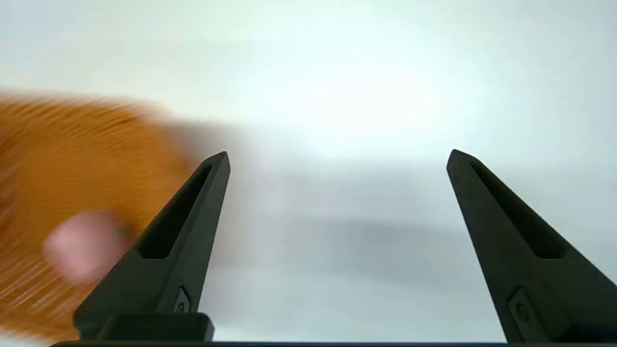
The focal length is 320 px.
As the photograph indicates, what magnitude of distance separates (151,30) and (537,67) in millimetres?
341

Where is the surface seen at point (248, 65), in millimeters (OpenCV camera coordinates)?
(-28, -104, 271)

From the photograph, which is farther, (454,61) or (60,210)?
(60,210)

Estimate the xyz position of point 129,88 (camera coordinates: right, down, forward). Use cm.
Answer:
(-13.9, -8.8, 28.1)

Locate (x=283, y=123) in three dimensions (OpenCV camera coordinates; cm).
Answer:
(0.2, -5.3, 27.4)

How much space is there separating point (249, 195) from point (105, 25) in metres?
0.208

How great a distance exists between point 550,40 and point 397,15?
0.130m

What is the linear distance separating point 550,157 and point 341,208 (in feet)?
0.622

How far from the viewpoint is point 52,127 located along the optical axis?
0.288 metres

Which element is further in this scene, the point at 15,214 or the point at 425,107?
the point at 15,214

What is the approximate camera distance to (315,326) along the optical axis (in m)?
0.292

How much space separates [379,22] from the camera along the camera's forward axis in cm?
25.8

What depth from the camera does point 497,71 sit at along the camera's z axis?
0.833ft

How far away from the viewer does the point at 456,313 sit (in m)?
0.279

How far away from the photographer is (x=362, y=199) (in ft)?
0.905

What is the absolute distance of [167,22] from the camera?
272mm

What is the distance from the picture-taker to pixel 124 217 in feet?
0.958

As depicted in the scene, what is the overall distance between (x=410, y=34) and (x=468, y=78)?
0.205ft

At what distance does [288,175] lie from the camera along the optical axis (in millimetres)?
278

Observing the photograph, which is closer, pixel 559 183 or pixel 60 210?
pixel 559 183

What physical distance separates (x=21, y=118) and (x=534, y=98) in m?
0.475
